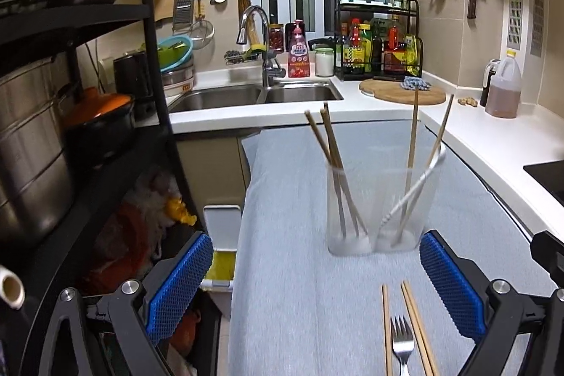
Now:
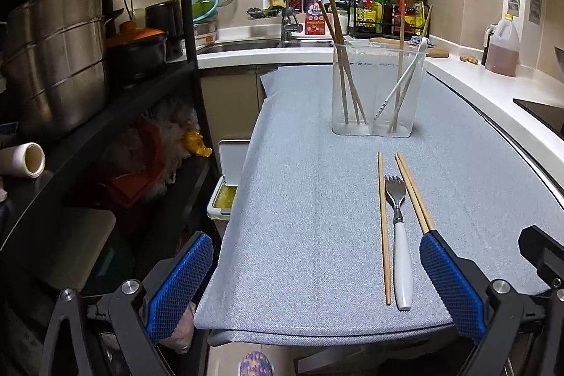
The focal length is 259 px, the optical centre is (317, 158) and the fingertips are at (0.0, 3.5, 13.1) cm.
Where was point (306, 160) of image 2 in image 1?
[303, 305]
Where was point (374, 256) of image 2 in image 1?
out of view
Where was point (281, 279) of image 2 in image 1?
out of view
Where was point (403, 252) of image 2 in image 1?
out of view
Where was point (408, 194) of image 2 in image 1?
[416, 343]
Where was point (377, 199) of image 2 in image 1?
[382, 354]
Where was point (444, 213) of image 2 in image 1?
[452, 357]
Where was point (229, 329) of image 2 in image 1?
out of view
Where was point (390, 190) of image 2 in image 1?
[396, 341]
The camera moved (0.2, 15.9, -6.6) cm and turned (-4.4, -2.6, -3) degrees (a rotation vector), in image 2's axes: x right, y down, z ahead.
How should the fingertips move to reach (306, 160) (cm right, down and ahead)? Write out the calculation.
Same point in image 1: (303, 305)
Lens distortion: too large to triangulate
Estimated depth ≈ 37.4 cm
Right of the camera = (x − centre x) × depth / focal length = (306 − 317) × 37.4 / 259 = -1.6 cm
Down from the camera = (y − centre y) × depth / focal length = (160 − 158) × 37.4 / 259 = 0.3 cm
Offset = (right, down, depth) − fingertips = (-1.6, 0.3, 37.4) − (0.0, 3.5, 13.1) = (-1.6, -3.2, 24.3) cm
Is that point where the fingertips would close? no
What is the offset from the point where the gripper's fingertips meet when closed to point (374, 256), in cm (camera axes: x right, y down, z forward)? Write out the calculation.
Same point in image 1: out of view, so can't triangulate
Estimated depth ≈ 23.6 cm
Right of the camera ≈ 5.6 cm
Down from the camera ≈ 9.6 cm
Offset = (right, down, depth) − fingertips = (5.6, 9.6, 23.6) − (0.0, 3.5, 13.1) = (5.6, 6.1, 10.5) cm
Is that point where the fingertips would close? no
